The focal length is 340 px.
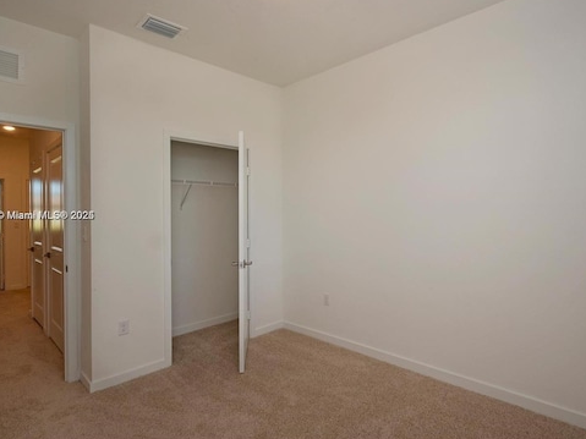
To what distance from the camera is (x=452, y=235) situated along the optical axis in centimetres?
261

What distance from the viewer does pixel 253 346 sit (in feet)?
11.8

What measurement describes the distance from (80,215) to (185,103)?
134 cm

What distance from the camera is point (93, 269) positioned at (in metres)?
2.90

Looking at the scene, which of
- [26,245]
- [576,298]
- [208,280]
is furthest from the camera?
[26,245]

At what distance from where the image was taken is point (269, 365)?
10.3ft

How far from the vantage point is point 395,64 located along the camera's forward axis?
297 cm

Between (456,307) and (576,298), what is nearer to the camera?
(576,298)

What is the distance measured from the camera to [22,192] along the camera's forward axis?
6807 mm

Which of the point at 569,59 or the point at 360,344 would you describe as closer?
the point at 569,59

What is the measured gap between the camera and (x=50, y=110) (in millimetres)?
2987

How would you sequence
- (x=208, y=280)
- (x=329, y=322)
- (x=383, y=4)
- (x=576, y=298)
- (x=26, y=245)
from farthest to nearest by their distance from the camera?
(x=26, y=245) → (x=208, y=280) → (x=329, y=322) → (x=383, y=4) → (x=576, y=298)

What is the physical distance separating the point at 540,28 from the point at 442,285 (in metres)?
1.96

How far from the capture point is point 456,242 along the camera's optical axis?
2.58 meters

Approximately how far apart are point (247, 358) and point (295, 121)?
2584mm

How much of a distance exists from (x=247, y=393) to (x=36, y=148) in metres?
4.14

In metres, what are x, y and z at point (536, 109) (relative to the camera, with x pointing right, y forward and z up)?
(1.65, 2.15, 0.74)

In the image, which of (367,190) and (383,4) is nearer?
(383,4)

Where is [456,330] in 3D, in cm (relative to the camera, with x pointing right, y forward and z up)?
(131, 260, -88)

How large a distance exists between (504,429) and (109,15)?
3967mm

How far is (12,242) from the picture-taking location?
274 inches

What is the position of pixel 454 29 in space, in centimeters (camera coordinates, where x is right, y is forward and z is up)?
(128, 256, 149)

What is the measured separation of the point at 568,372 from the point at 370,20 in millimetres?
2853
